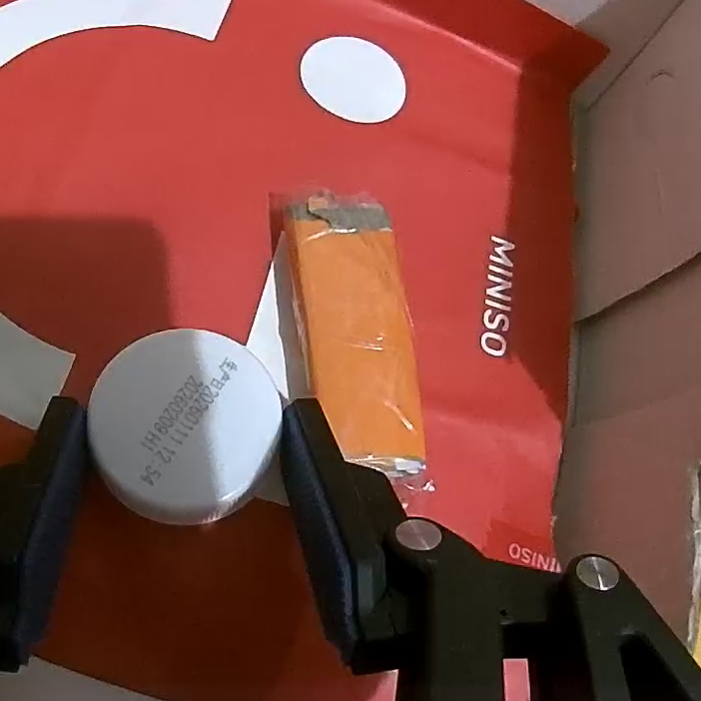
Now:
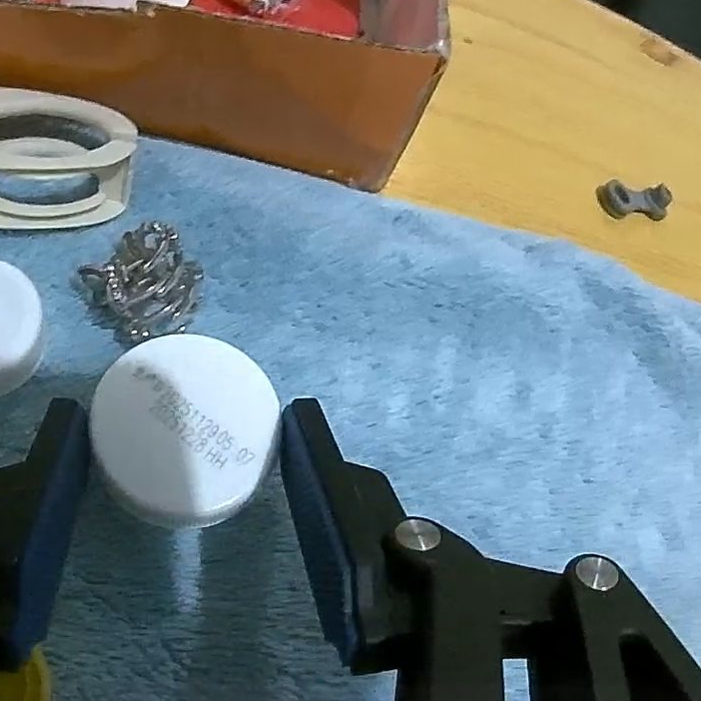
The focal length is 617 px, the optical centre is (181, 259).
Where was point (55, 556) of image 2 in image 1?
on the gripper
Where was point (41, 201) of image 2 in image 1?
hidden
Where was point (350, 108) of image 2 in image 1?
hidden
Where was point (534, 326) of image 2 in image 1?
out of view
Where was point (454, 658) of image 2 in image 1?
on the gripper
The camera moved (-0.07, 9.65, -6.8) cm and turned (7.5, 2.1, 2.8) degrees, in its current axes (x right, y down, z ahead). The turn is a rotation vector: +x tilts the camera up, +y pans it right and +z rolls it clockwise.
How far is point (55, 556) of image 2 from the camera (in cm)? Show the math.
Match in image 1: it moves with the camera, so can't triangulate
Depth ≈ 8.6 cm
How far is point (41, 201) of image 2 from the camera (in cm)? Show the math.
Match in image 1: hidden, so can't triangulate
Depth ≈ 15.6 cm
